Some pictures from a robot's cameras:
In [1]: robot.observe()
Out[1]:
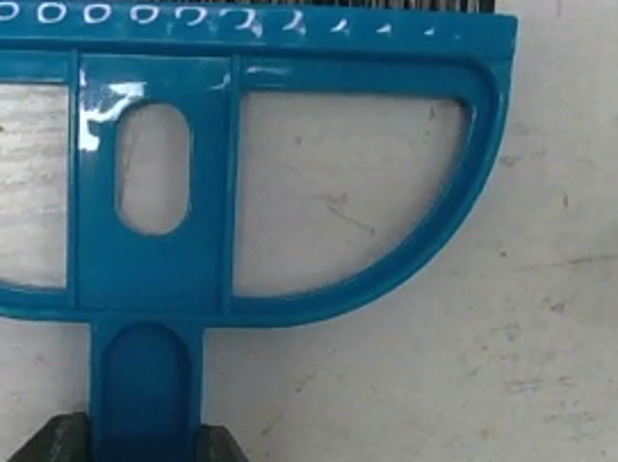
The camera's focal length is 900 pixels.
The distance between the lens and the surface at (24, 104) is 14.0 centimetres.
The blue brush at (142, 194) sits 14.3 centimetres from the camera.
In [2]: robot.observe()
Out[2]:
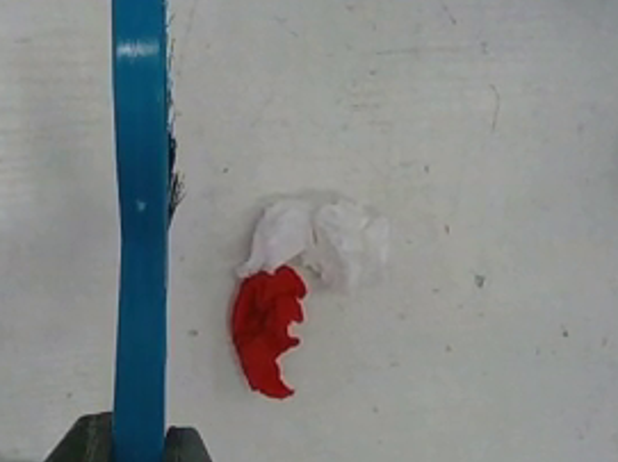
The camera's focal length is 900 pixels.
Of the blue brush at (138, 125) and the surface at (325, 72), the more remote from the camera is the surface at (325, 72).
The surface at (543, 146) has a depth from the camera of 39.4 centimetres.
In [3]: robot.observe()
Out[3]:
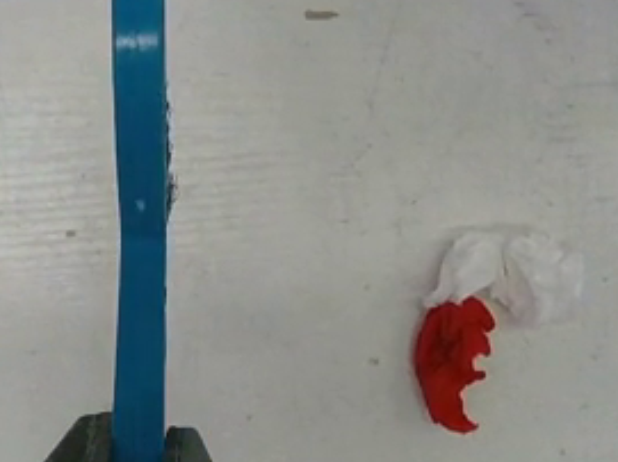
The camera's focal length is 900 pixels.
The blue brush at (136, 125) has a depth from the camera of 14.0 centimetres.
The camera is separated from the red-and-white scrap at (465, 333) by 33.6 centimetres.
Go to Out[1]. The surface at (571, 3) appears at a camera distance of 15.2 centimetres.
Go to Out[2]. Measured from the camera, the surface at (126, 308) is 14.1 centimetres away.
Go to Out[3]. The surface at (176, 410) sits 33.3 centimetres from the camera.
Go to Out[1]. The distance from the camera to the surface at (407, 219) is 15.1 centimetres.
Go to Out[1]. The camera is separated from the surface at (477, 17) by 14.3 centimetres.
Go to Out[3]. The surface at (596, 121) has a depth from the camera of 36.9 centimetres.
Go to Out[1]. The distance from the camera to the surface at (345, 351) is 15.1 centimetres.
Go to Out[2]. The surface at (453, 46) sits 37.7 centimetres from the camera.
